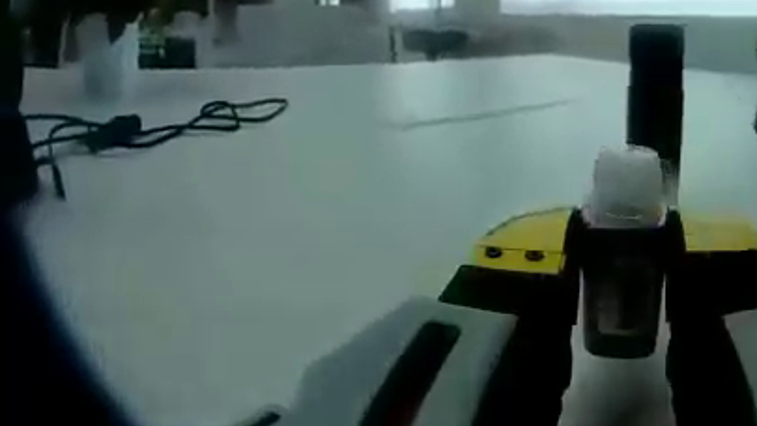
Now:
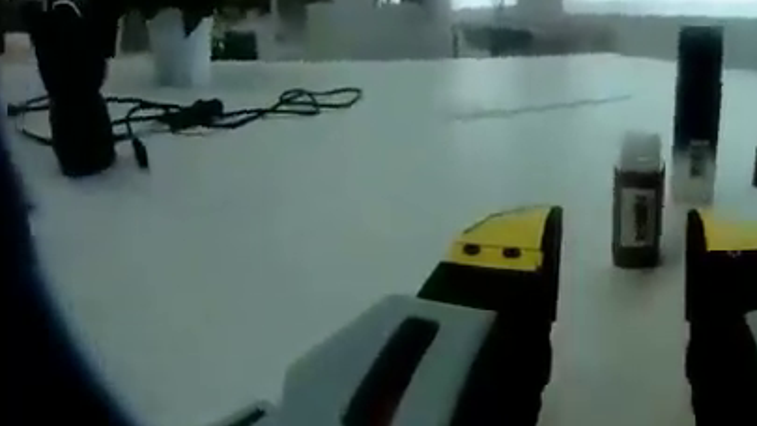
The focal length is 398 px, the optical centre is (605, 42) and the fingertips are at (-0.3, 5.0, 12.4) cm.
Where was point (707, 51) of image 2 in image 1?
[669, 50]
